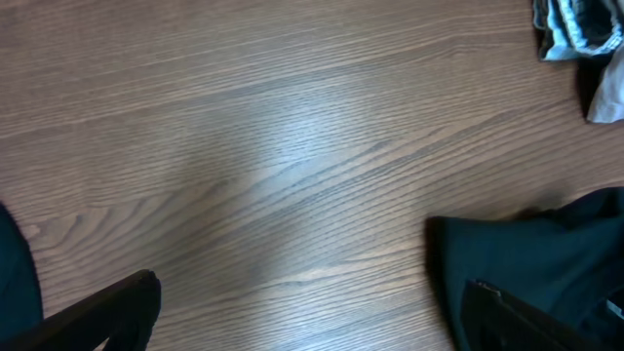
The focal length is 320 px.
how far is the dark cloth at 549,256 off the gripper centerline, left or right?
About 251 mm right, I think.
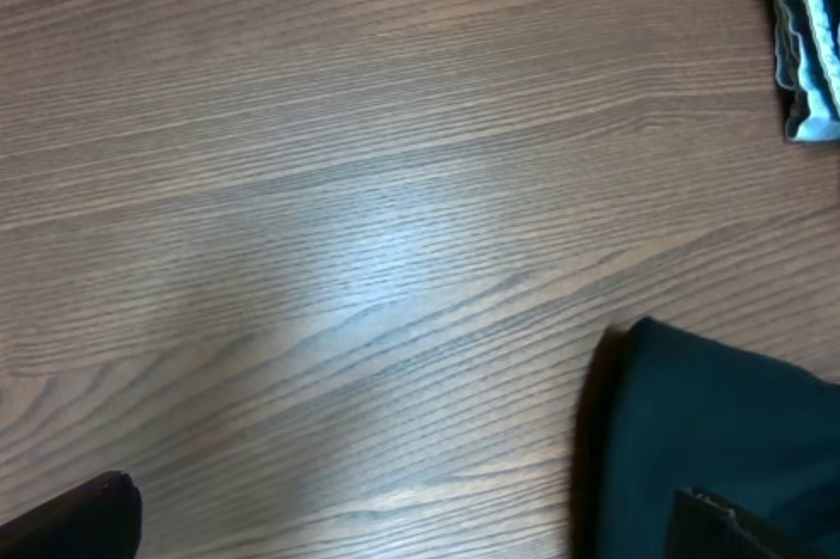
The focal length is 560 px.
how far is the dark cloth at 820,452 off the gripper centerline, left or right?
About 253 mm right, I think.
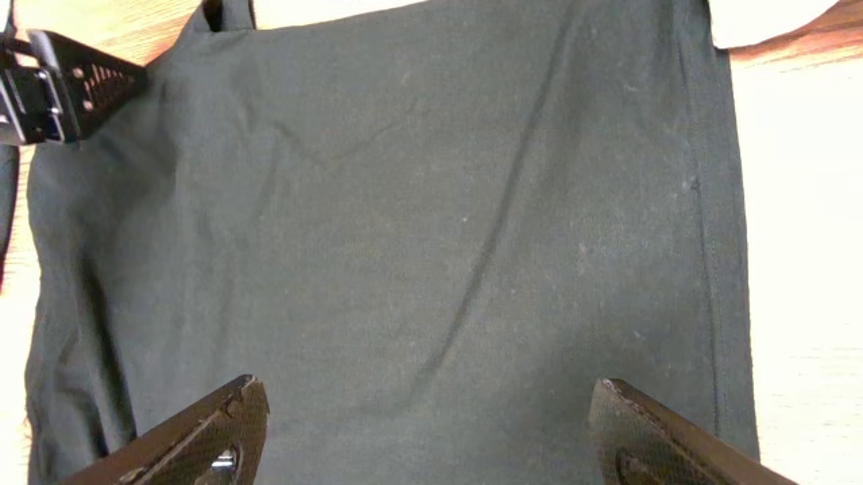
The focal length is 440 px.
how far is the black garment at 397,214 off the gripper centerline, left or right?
About 24 mm left, I think.
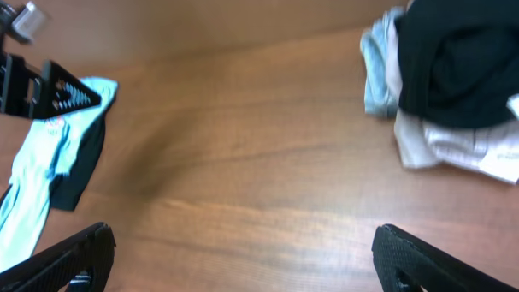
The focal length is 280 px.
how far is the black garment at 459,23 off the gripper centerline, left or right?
About 235 mm right, I think.
